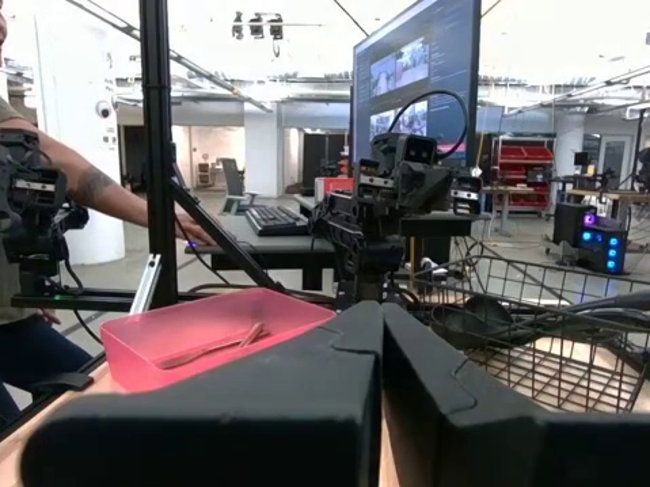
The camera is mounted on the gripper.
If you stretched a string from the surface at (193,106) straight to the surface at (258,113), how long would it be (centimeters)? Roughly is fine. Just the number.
82
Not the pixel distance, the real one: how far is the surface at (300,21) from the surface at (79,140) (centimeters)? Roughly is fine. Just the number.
271
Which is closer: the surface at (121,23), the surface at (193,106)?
surface at (121,23)
